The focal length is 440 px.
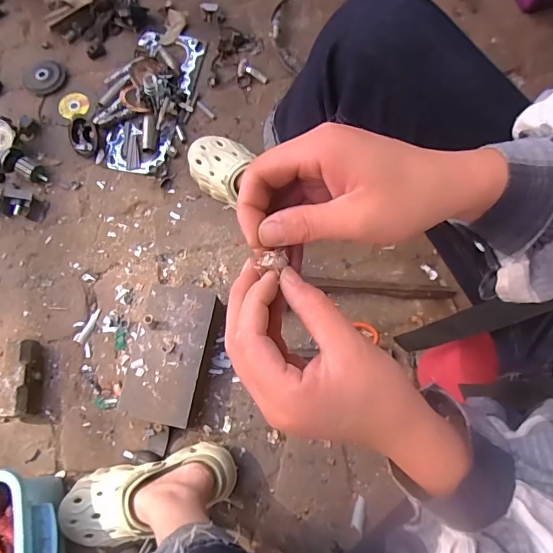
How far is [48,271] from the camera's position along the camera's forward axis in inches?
31.96

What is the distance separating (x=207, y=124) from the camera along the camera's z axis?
34.84 inches

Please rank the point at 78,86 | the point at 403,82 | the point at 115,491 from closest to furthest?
the point at 403,82 → the point at 115,491 → the point at 78,86

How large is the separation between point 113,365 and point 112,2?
740 mm

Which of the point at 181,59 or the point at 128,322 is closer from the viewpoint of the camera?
the point at 128,322

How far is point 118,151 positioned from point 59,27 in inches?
12.23

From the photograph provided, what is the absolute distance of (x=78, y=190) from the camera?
2.778 feet

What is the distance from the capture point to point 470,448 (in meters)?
0.253

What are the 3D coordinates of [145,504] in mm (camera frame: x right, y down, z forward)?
(-176, 307, 591)

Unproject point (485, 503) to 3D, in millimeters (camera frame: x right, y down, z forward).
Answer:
(121, 131, 253)

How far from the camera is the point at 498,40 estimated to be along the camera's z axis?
0.917m

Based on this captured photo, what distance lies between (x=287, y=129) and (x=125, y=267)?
0.428 meters

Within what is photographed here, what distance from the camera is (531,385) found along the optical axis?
15.76 inches

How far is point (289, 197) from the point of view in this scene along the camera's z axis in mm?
283

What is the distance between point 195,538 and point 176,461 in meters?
0.194

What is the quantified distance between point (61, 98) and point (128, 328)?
500 mm

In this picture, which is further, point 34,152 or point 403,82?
point 34,152

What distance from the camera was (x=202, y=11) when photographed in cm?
93.1

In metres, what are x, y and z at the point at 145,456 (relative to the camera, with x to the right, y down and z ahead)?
(-0.211, 0.291, 0.709)

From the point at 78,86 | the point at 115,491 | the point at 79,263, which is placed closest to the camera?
the point at 115,491

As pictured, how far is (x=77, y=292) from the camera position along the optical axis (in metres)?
0.802

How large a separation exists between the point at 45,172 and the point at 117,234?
0.189 metres

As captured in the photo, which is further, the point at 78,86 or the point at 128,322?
the point at 78,86
